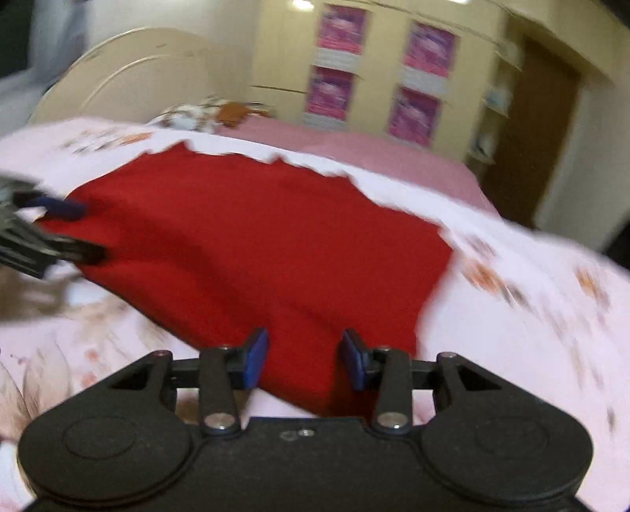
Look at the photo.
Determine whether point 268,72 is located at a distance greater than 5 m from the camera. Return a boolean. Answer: false
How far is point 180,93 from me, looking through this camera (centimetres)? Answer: The depth is 153.7 cm.
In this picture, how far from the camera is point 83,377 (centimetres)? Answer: About 11.6 cm.
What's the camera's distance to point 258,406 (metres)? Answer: It's roughly 0.121 m from the lens.
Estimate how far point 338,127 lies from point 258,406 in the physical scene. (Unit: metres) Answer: Close to 2.662 m.
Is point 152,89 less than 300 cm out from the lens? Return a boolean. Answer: true
